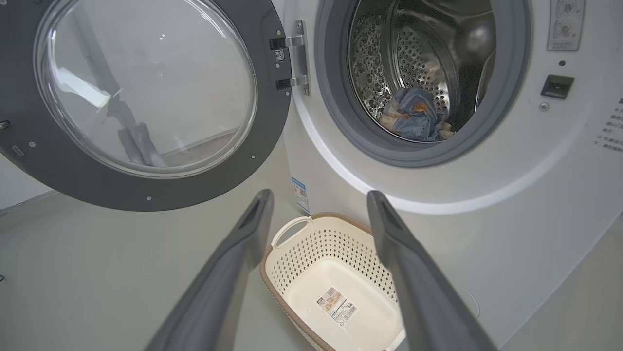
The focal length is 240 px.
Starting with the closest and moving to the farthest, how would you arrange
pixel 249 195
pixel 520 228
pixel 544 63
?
pixel 544 63
pixel 520 228
pixel 249 195

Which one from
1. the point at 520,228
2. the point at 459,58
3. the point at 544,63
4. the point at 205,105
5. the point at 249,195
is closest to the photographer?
the point at 544,63

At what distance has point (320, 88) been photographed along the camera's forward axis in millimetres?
446

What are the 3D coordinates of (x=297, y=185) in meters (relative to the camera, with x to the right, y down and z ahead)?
(-0.032, 0.030, 0.651)

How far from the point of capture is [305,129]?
0.507m

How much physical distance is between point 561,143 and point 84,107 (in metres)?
0.531

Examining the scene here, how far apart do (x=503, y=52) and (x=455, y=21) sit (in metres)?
0.391

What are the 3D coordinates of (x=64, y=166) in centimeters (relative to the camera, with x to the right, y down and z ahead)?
(-31.1, -1.0, 29.4)

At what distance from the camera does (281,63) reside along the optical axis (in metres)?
0.418

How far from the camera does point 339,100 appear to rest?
45.0 cm

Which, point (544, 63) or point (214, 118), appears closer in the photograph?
point (544, 63)

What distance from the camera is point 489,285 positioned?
34.7cm

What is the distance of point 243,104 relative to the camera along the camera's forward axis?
0.386m

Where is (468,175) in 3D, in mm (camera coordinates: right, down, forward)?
(213, 1, 315)

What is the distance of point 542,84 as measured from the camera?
0.222 metres

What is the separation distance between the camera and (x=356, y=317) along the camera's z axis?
0.477m

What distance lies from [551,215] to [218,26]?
47.0 centimetres

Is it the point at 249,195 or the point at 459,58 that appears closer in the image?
the point at 459,58

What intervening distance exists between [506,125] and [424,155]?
4.21 inches

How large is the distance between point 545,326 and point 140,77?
782 millimetres

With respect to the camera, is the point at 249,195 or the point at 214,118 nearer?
the point at 214,118

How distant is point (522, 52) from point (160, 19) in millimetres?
413

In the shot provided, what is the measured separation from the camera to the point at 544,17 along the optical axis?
0.201m
